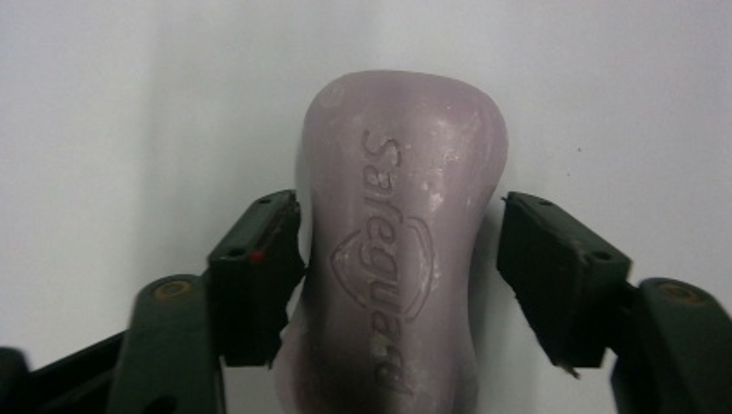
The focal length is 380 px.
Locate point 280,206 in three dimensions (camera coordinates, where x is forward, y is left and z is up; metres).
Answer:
(0.087, 0.020, 0.000)

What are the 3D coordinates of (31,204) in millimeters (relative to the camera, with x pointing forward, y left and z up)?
(124, 112, 1)

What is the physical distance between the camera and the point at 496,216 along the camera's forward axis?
112 mm

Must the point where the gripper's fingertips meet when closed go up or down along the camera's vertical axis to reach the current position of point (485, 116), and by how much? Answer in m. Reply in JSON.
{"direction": "up", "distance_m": 0.029}

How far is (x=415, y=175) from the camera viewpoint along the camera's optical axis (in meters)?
0.082

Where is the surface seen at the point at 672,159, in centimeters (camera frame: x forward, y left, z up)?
(10.8, -8.9, 1.4)

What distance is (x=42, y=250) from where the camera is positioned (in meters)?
0.124

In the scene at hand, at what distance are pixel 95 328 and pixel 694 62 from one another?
0.661 ft

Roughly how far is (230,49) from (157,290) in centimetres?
8.4

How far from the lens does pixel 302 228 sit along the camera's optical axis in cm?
9.9

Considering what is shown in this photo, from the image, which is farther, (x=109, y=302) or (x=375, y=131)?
(x=109, y=302)

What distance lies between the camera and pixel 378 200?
83mm

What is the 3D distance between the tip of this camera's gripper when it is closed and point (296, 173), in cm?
3.6

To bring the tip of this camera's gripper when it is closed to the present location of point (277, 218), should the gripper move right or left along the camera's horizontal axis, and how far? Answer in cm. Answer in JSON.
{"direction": "left", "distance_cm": 2.9}

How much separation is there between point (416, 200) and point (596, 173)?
0.208 feet

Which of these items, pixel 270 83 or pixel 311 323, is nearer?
pixel 311 323

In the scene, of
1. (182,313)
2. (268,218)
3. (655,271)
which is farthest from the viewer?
(655,271)

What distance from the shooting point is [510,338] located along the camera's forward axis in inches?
4.38

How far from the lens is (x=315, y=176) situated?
80mm

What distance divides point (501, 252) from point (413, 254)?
25mm

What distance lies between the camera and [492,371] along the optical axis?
11.2 cm

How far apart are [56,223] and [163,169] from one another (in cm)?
4.1

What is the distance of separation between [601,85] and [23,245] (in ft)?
0.627

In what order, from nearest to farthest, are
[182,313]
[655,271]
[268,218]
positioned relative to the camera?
[182,313], [268,218], [655,271]

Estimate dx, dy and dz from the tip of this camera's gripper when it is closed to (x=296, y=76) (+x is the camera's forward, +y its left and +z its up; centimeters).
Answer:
(0.4, 3.2, 4.8)

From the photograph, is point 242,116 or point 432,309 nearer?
point 432,309

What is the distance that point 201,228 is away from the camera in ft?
0.392
